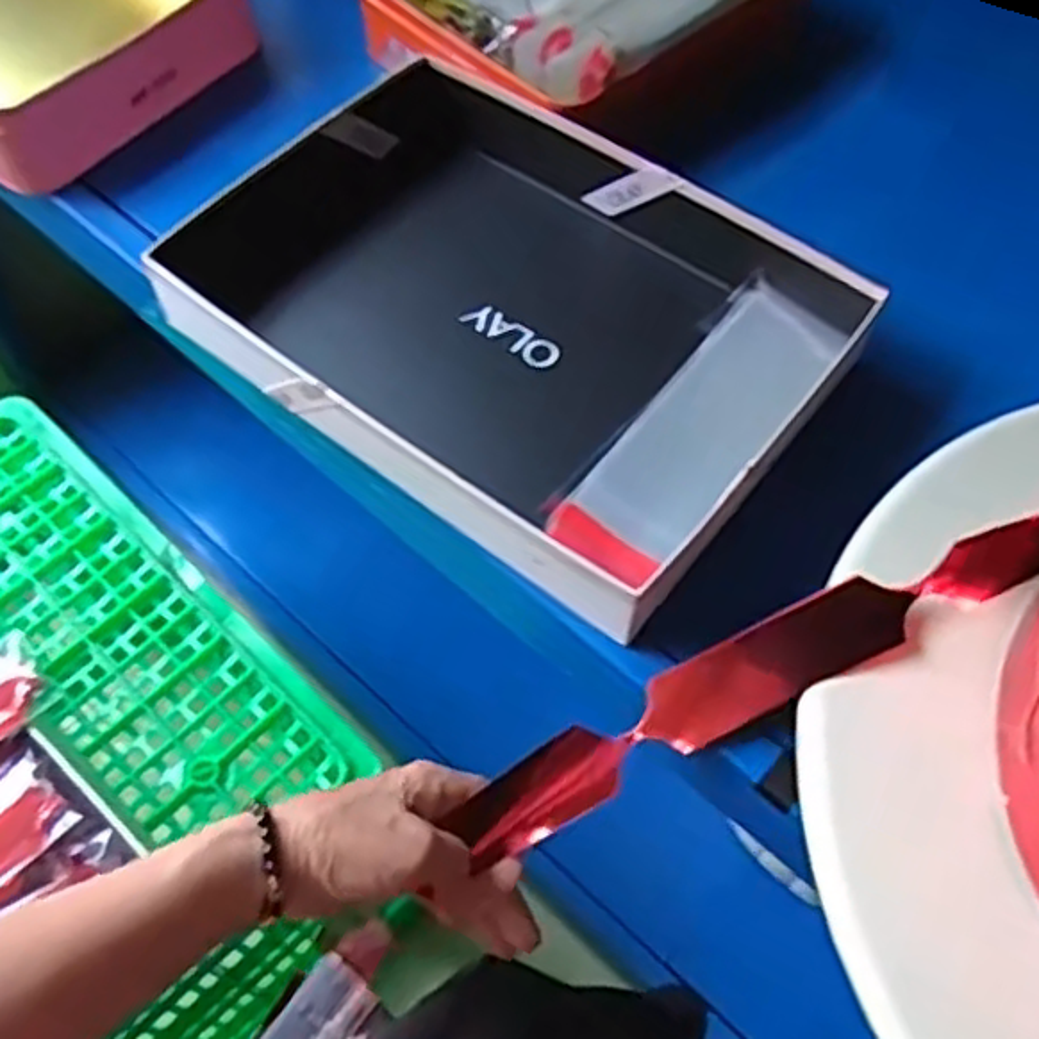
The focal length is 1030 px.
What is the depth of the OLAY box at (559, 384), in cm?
54.2
